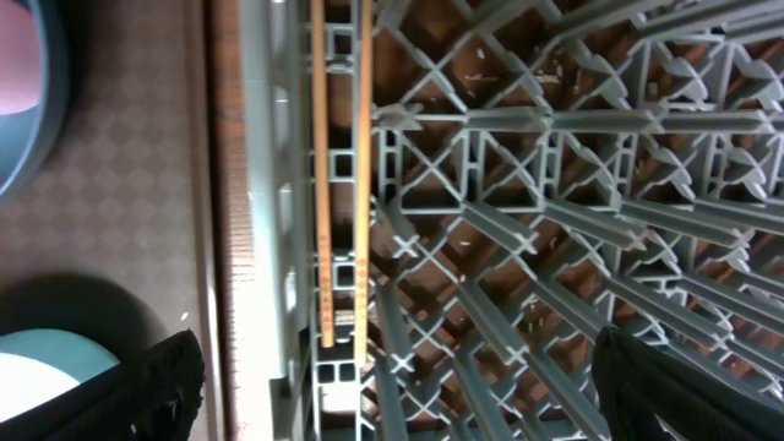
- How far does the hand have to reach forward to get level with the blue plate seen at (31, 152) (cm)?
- about 10.2 cm
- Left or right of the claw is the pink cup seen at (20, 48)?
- left
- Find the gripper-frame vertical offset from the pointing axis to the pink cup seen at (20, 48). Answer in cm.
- up 6.6 cm
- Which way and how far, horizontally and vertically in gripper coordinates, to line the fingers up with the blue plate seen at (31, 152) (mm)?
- left 163 mm, then up 24 mm
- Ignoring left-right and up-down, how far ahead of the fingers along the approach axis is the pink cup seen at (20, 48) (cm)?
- about 14.8 cm
